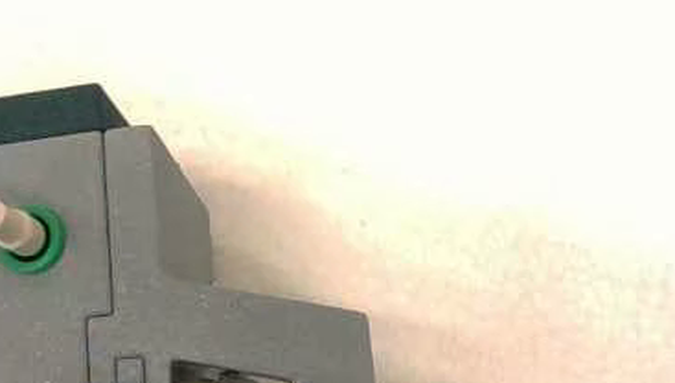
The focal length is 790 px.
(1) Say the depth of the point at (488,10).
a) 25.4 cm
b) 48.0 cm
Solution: a) 25.4 cm
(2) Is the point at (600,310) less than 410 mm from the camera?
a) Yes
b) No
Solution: a) Yes
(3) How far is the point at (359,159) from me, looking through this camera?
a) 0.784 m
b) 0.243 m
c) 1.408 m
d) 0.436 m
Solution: b) 0.243 m
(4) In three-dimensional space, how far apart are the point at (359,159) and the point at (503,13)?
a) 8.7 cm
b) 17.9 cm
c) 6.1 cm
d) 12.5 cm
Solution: c) 6.1 cm
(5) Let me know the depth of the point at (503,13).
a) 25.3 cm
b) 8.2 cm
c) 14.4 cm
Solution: a) 25.3 cm
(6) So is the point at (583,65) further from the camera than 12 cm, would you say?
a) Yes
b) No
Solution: a) Yes
